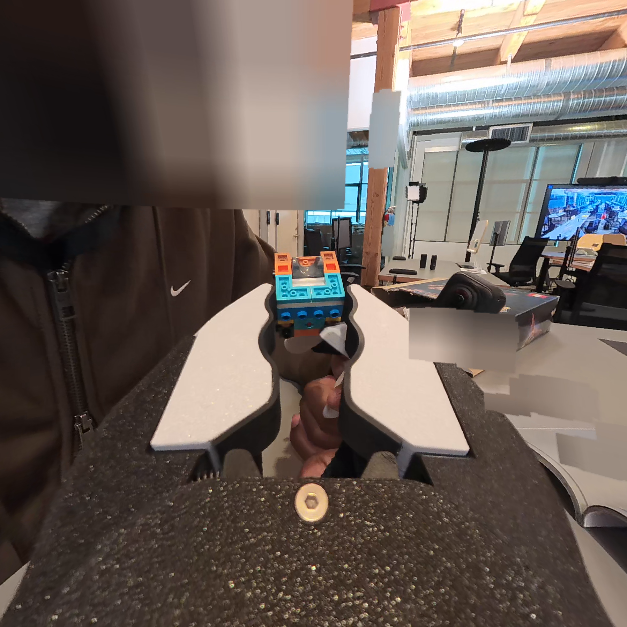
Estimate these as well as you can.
pixel (479, 104) observed depth: 4.10 metres
pixel (568, 43) depth value: 3.43 metres
more remote of pixel (443, 584) and pixel (614, 79): Pixel (614, 79)
